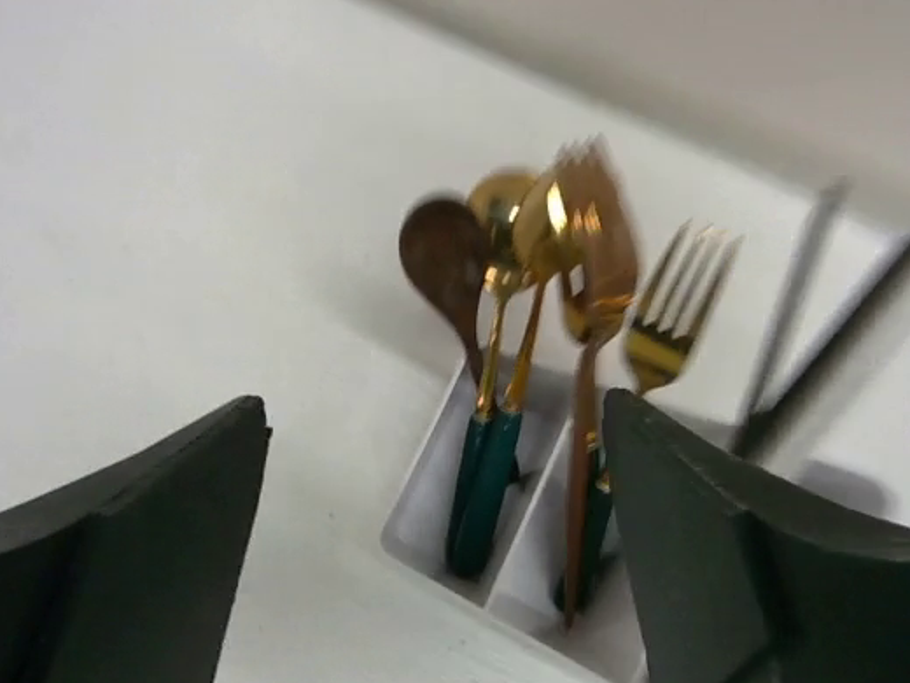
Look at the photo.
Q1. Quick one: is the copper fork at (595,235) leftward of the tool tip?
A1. nope

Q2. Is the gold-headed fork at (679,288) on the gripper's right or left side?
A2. right

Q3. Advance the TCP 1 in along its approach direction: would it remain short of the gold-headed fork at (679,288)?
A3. yep

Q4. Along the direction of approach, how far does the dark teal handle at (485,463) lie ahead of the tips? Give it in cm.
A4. 6.3

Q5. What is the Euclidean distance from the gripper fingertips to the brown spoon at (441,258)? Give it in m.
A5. 0.113

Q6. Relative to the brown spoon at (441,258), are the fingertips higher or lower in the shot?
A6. lower

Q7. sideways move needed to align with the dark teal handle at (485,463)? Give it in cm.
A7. 1.7 to the right

